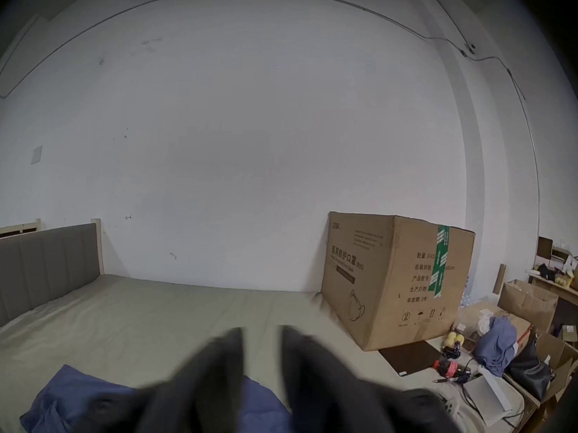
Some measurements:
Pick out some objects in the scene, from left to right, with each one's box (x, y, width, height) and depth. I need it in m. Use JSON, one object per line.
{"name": "large cardboard box", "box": [322, 212, 153, 138], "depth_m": 0.570}
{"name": "dark brown flat board", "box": [379, 341, 61, 35], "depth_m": 0.525}

